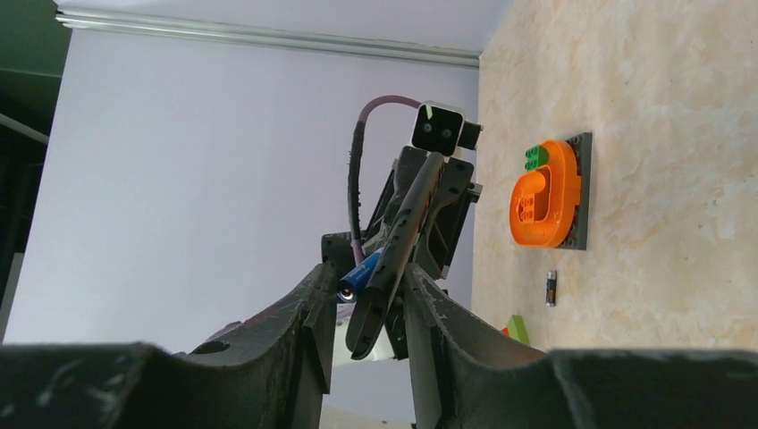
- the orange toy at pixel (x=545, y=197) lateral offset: Right by 8.2 in.
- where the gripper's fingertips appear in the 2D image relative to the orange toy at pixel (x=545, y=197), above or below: Below.
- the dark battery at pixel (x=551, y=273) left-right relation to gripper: Right.
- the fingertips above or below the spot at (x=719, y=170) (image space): Below.
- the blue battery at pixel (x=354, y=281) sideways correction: Left by 0.2 in.
